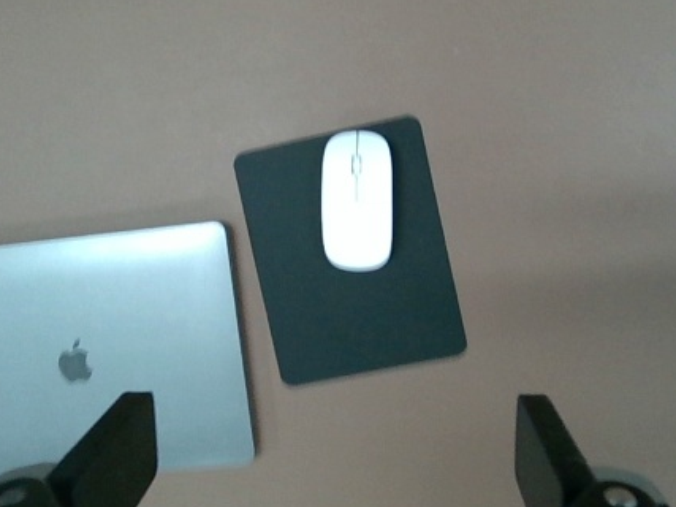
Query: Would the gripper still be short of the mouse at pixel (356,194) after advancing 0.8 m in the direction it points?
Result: No.
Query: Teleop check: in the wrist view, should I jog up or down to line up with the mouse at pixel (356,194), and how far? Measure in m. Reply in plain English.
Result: The up/down offset of the mouse at pixel (356,194) from the tool axis, in the gripper's frame, is 0.033 m up.
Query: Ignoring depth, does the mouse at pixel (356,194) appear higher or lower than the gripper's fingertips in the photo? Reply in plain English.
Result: The mouse at pixel (356,194) is higher in the photo.
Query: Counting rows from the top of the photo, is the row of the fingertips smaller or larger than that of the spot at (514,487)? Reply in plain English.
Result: The row number is smaller for the fingertips.
